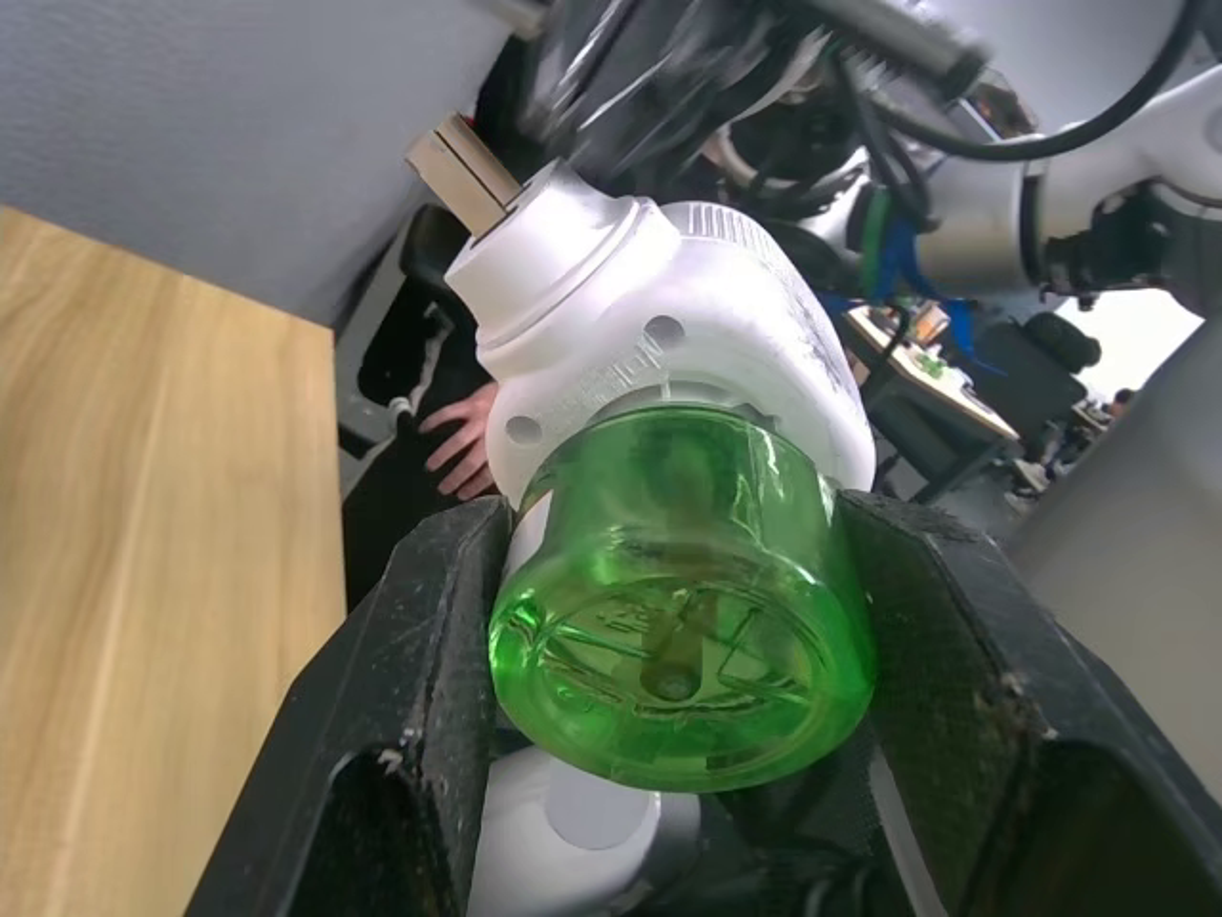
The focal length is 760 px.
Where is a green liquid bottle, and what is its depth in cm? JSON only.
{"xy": [676, 621], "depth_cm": 8.2}
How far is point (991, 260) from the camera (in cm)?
31.5
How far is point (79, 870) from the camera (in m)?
0.24
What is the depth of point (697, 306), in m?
0.10
